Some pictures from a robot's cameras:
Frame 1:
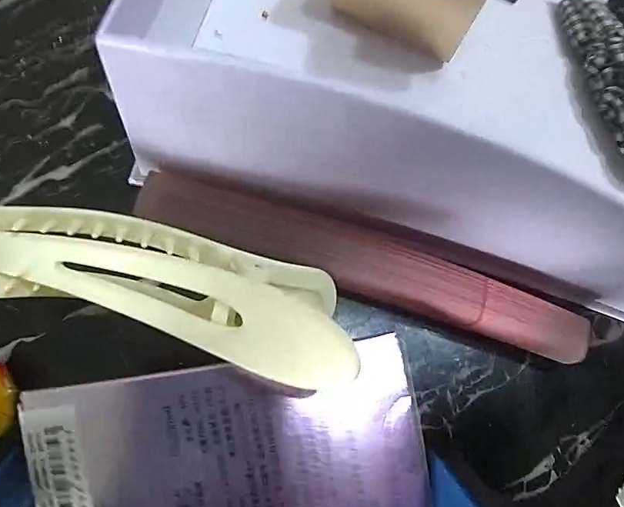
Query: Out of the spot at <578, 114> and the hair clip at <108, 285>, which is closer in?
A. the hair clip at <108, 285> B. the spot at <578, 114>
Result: A
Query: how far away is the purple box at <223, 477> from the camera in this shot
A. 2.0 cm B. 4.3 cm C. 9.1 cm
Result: C
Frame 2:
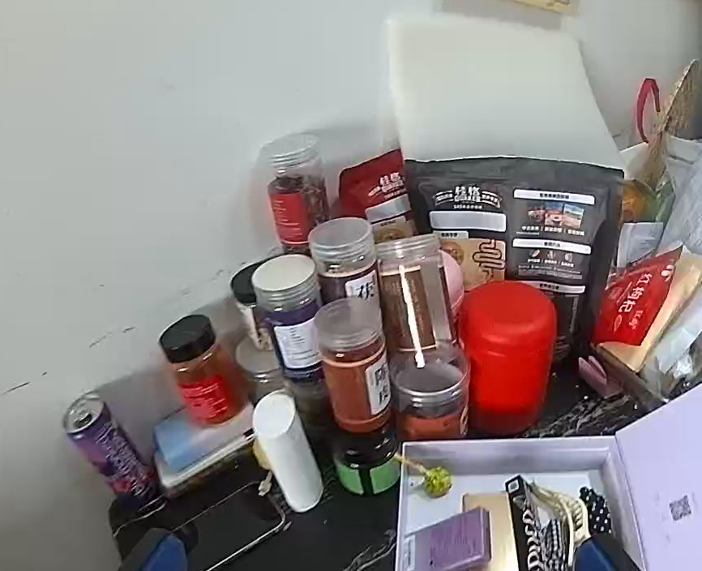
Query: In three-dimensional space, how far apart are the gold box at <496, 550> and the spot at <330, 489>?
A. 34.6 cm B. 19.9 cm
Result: B
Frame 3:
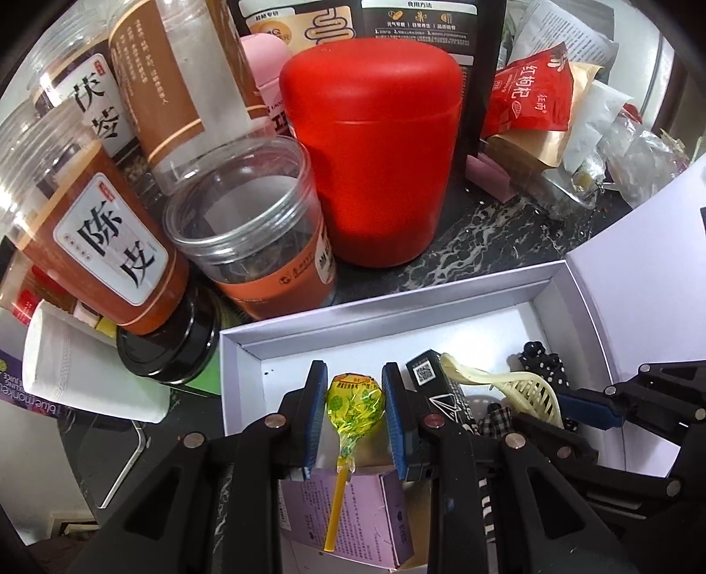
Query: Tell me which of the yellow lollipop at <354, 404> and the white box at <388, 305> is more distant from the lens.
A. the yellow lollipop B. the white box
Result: B
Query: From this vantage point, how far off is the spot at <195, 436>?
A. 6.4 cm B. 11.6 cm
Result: A
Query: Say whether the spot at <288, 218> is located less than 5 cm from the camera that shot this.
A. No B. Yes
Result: A
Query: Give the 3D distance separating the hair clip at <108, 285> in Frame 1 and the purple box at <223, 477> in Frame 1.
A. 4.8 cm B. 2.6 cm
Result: A
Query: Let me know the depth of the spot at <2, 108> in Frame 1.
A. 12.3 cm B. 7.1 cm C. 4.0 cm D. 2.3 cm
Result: A
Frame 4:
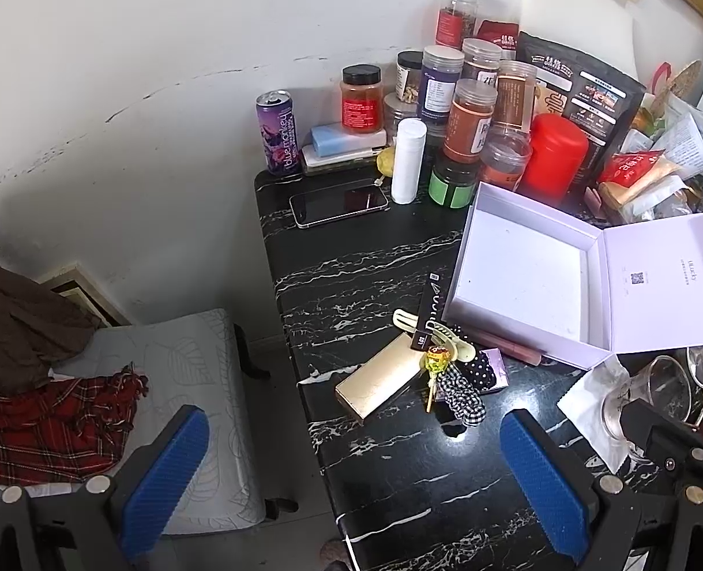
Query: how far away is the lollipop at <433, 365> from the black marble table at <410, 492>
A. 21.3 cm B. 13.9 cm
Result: B
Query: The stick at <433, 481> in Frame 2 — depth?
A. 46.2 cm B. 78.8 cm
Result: A
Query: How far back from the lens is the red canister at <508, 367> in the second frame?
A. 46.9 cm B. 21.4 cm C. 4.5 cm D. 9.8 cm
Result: A
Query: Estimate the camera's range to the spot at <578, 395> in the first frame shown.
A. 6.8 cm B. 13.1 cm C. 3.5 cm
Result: B
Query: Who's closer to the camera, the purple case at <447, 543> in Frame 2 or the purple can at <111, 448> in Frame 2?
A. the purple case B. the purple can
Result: A
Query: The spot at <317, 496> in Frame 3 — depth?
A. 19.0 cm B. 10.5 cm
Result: B
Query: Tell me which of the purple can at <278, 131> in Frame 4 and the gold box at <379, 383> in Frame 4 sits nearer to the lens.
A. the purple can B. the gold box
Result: B
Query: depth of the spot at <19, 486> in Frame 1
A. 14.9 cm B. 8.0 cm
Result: B
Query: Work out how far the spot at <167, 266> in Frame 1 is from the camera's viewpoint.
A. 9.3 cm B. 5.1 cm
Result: A
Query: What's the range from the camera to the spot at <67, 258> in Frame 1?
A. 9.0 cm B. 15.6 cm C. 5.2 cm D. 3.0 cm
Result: A
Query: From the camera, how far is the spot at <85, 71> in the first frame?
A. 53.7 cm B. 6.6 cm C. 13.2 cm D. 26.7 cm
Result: C
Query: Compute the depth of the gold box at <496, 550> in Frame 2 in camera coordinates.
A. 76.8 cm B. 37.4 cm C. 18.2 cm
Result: B
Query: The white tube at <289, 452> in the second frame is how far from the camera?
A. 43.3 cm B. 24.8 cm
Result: A
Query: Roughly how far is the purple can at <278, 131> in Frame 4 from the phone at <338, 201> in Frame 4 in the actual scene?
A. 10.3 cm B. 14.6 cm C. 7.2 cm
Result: B
